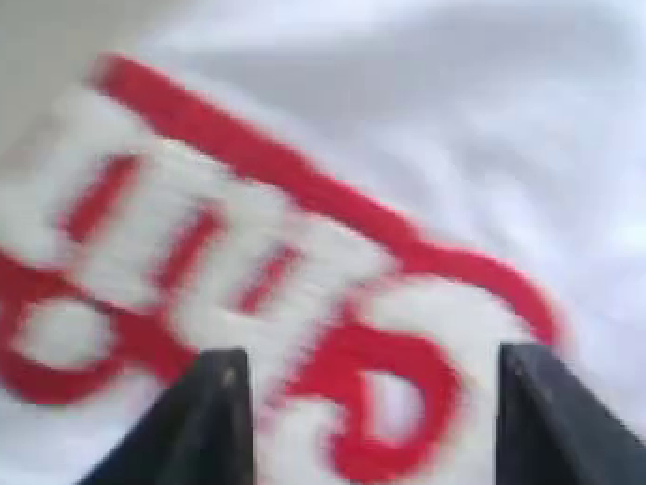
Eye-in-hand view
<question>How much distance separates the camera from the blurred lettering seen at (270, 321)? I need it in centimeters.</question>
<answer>25.0 centimeters.</answer>
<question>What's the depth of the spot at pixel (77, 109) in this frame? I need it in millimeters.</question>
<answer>275 millimeters.</answer>
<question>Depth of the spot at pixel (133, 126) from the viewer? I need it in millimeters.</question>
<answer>273 millimeters.</answer>
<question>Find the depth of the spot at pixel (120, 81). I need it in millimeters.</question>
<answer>277 millimeters.</answer>
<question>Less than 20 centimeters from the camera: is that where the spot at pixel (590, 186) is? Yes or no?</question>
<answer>No.</answer>
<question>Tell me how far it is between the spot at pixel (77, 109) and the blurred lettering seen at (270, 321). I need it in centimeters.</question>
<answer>8.8 centimeters.</answer>
